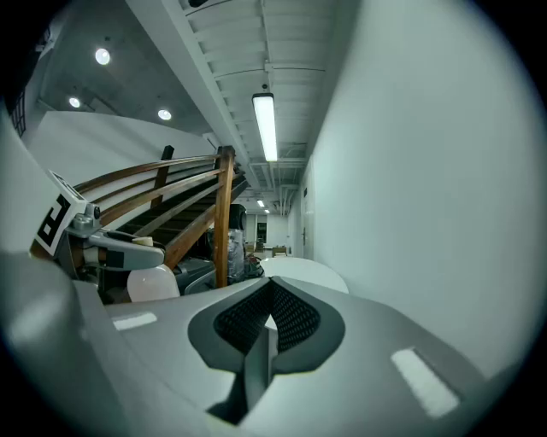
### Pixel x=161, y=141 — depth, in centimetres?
171 cm.

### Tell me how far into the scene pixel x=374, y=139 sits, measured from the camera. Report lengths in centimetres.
44 cm.

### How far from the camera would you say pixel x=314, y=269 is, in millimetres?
982 mm.

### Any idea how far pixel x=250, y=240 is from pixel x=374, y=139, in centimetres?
426 cm.

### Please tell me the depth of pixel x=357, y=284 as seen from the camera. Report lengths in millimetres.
582 mm.

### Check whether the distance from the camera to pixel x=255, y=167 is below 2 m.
No.

